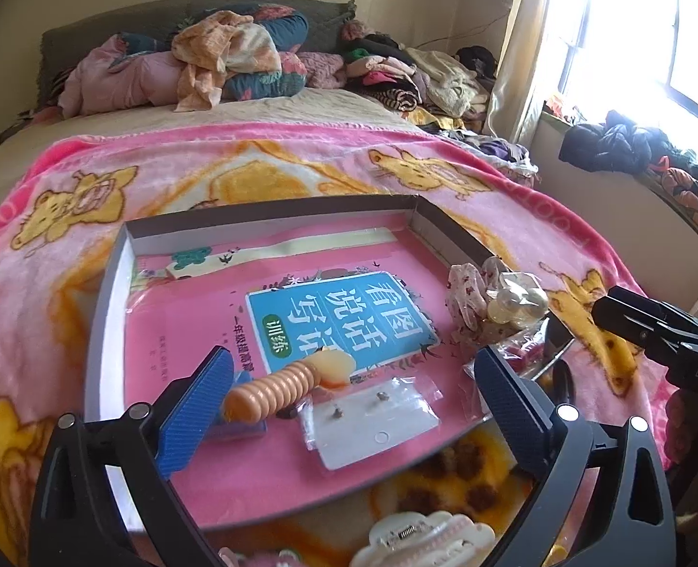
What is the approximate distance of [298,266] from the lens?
245 millimetres

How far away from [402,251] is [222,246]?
0.560ft

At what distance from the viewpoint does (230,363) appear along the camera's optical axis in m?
0.11

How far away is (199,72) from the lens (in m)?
0.73

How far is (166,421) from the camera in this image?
0.207 ft

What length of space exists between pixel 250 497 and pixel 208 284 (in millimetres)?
155

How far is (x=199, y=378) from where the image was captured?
3.32 inches

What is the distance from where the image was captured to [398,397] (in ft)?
0.51

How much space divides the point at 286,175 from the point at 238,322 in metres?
0.26

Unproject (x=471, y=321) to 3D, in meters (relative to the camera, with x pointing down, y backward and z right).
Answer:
(0.027, -0.195, 0.085)

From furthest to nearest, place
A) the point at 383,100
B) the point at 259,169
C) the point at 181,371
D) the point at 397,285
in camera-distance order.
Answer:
the point at 383,100 > the point at 259,169 > the point at 397,285 > the point at 181,371

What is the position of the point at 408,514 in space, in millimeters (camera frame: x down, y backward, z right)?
(119, -117, 30)

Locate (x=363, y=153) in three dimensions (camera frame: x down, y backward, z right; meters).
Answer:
(-0.228, -0.491, 0.026)

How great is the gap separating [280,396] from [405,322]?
0.12 m

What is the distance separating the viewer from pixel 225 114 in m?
0.69

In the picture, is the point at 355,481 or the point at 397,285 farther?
the point at 397,285

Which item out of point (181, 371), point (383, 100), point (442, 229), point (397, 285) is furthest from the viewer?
point (383, 100)

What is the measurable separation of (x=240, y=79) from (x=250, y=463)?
1.11m

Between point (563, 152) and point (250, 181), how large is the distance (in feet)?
5.74

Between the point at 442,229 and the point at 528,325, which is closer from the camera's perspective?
the point at 528,325

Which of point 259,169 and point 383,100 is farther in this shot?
point 383,100

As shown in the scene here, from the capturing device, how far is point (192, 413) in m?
0.07

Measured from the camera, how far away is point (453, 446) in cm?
15.0
